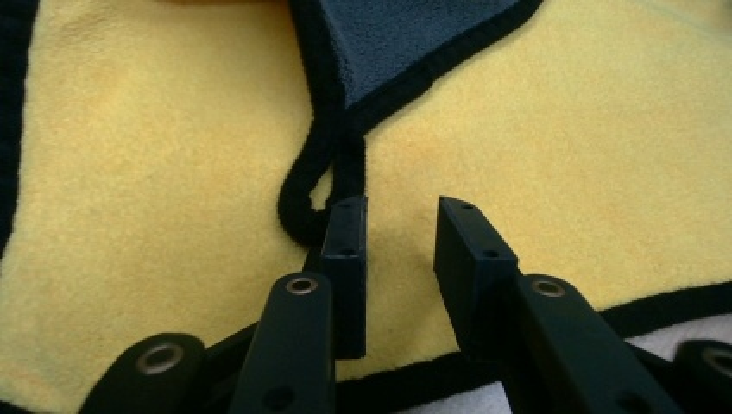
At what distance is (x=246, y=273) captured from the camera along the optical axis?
0.125 metres

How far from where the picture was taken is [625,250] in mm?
153

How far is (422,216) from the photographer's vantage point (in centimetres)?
13.8

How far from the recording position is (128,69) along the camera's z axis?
145 millimetres

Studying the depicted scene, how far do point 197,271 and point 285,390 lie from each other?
3.54 inches

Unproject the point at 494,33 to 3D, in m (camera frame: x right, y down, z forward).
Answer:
(0.063, -0.086, 0.185)

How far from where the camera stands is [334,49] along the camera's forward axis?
6.26 inches

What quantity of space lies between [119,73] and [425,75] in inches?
4.89

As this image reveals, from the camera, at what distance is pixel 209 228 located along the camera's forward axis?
5.20 inches

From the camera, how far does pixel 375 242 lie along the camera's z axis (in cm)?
12.7

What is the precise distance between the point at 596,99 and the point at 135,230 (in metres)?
0.209

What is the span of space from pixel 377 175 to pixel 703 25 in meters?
0.224

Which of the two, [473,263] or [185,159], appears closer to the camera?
[473,263]

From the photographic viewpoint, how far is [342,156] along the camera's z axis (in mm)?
139

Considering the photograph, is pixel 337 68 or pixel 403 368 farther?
pixel 337 68

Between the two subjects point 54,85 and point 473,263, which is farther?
point 54,85

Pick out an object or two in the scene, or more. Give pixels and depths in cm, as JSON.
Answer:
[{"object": "yellow cloth", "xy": [171, 171], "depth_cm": 13.7}]

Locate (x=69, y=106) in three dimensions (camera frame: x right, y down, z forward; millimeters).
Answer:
(-109, -37, 136)
